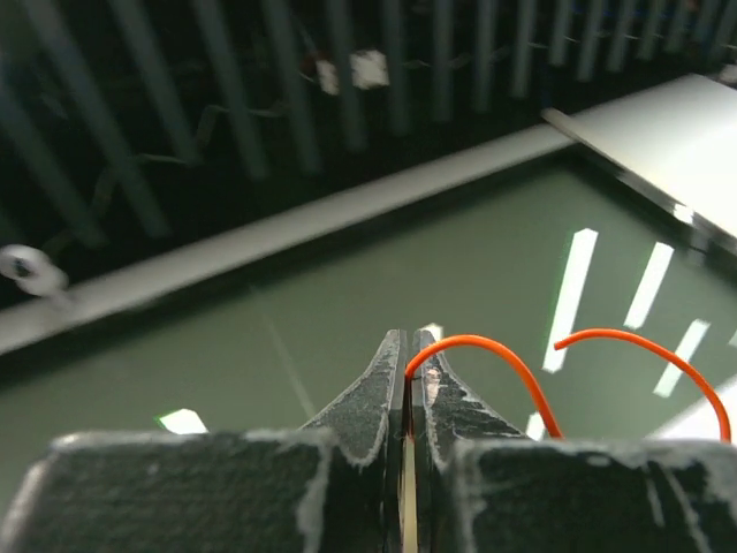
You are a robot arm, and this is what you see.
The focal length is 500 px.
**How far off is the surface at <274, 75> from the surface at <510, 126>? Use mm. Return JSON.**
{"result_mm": 689}

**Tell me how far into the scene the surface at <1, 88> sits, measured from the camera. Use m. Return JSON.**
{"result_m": 0.875}

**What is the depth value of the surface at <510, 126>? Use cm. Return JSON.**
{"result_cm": 138.5}

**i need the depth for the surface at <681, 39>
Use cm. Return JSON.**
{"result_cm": 144.5}

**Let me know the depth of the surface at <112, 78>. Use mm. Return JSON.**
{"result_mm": 931}

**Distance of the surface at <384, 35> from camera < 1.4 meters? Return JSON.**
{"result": true}

